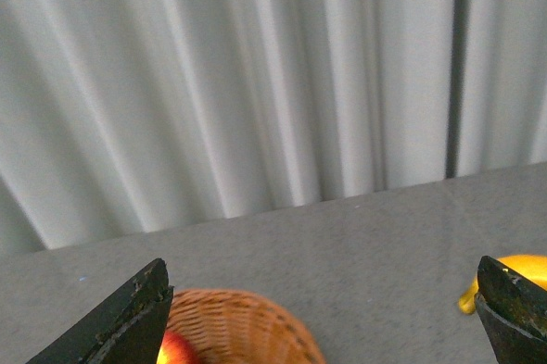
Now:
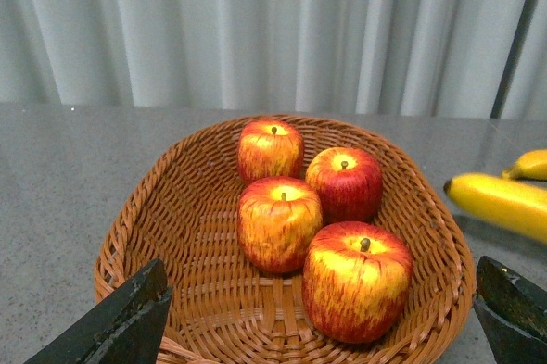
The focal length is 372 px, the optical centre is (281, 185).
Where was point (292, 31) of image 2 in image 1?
[197, 139]
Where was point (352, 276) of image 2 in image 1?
out of view
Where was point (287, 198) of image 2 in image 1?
out of view
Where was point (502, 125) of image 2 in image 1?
[460, 189]
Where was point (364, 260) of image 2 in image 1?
out of view
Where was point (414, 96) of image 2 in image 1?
[355, 176]
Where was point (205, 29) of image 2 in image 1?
[98, 158]
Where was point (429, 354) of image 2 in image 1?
out of view
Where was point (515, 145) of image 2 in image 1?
[476, 228]
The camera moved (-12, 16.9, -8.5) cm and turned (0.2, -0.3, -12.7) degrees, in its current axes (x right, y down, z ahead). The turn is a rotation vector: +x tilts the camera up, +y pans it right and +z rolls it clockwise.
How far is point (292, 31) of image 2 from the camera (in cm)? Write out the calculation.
Same point in image 1: (197, 139)
Lens distortion: small
Without the rotation = (197, 139) rotated by (-0.2, 0.3, 12.7) degrees = (211, 123)
Parallax in y = 123 - 31 = 92 px
Pixels from centre = 123 - 185 = -62 px
Depth = (focal length * move down - pixels from centre * move ahead) / parallax = (372 * 16.9 - (-62) * (-8.5)) / 92 = (6286.8 - 527) / 92 = 5759.8 / 92 = 62.6 cm
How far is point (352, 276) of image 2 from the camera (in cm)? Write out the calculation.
Same point in image 1: out of view, so can't triangulate
Depth: about 20.2 cm
